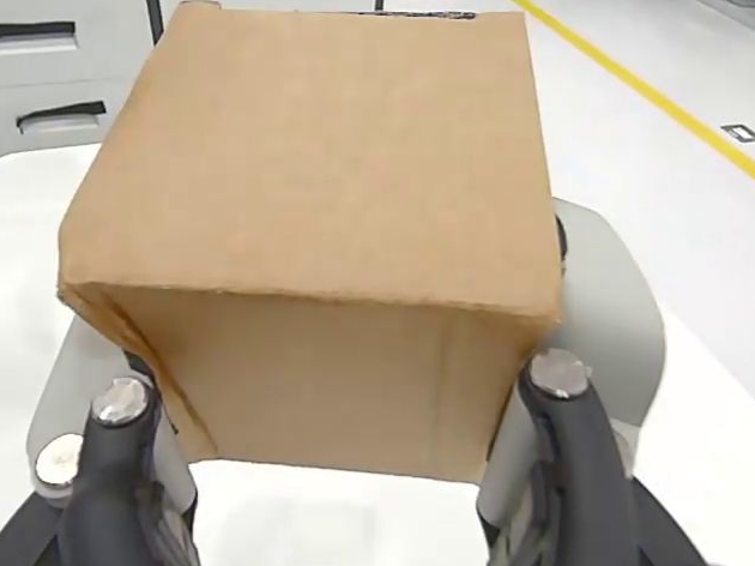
The width of the carton located at (313, 164) is 80mm.
The depth of the carton located at (313, 164) is 99mm.
